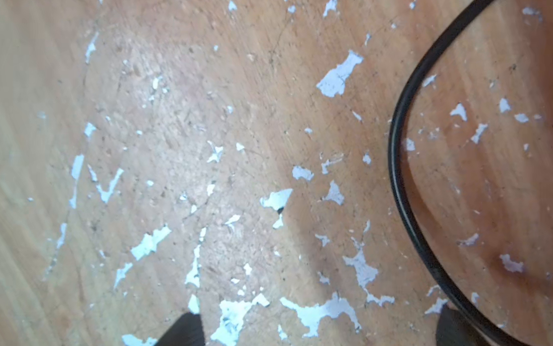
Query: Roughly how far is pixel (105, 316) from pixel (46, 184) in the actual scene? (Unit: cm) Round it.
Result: Roughly 6 cm.
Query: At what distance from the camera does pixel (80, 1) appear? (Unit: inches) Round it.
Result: Roughly 5 in.
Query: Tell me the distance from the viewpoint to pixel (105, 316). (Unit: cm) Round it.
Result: 17 cm from the camera.
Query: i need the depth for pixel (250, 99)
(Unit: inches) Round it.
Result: 5 in from the camera.
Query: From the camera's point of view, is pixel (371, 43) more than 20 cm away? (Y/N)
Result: N
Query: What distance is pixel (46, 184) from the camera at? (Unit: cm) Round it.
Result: Maybe 16 cm.
